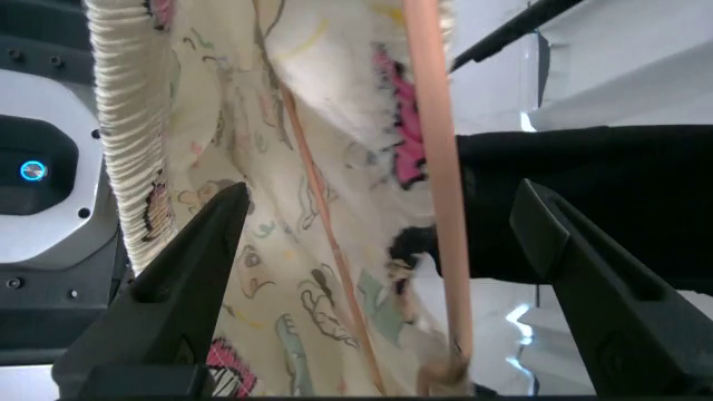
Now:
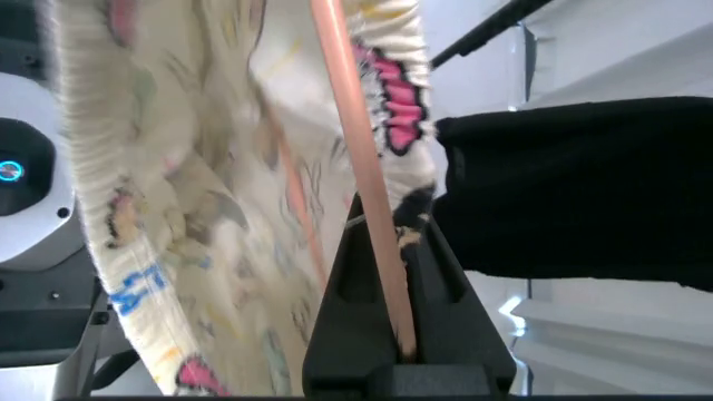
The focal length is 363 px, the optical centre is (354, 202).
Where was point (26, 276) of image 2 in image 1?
[46, 275]
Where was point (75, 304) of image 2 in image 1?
[92, 304]
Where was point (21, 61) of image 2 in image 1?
[49, 63]
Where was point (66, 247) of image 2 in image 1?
[87, 246]
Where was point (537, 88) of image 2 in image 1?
[549, 95]
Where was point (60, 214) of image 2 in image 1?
[81, 214]
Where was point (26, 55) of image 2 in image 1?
[53, 57]
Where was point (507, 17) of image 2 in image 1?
[524, 24]
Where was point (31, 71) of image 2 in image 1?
[57, 73]
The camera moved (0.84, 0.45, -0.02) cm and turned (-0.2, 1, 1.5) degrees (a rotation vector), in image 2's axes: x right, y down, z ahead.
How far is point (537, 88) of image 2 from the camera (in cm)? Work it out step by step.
In image 1: (549, 95)
Lens distortion: small
Without the rotation = (549, 95) rotated by (0.2, -1, -1.5) degrees = (538, 90)
Disparity in y = 90 − 88 = 2 px, too small to triangulate
Estimated depth ≈ 156.7 cm
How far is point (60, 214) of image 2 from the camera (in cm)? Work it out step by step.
In image 1: (81, 214)
Lens distortion: small
Without the rotation = (81, 214) rotated by (0.2, -1, -1.5) degrees = (71, 220)
Disparity in x = 71 − 60 = 11 px
Pixels from centre = 71 − 354 = -283 px
Depth = (focal length × move right − pixels from centre × move ahead) / disparity = (363 × 0.84 − (-283) × (-0.02)) / 11 = (304.92 − 5.66) / 11 = 299.26 / 11 = 27.2 cm
